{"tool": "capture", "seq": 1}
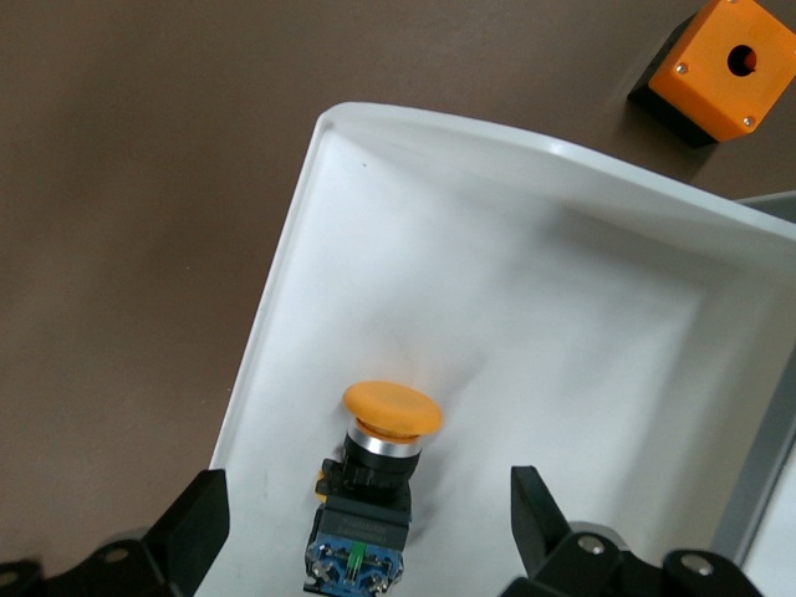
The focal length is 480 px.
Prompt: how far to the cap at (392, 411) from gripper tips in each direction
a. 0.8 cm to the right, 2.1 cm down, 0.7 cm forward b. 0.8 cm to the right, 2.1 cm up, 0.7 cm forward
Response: b

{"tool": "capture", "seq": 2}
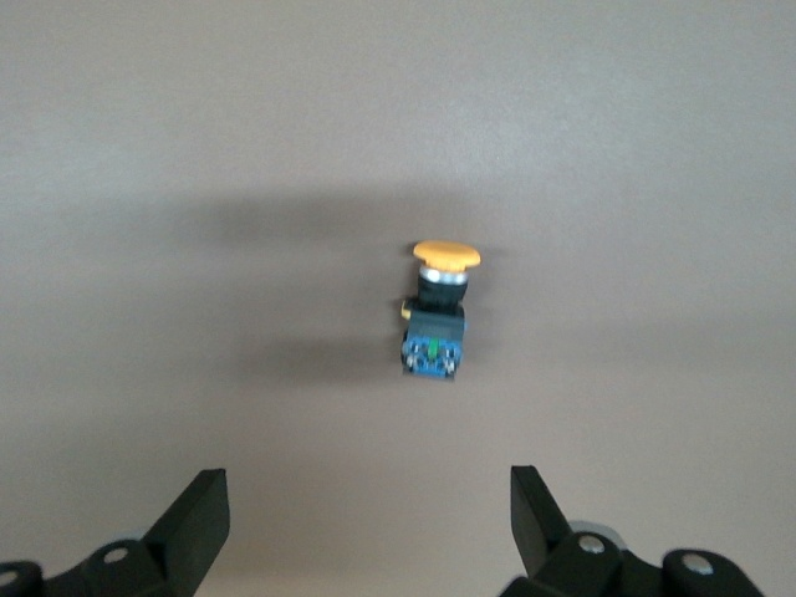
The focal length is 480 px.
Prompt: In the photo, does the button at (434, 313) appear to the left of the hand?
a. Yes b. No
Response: b

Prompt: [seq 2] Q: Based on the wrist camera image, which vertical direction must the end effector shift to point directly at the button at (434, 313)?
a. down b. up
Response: b

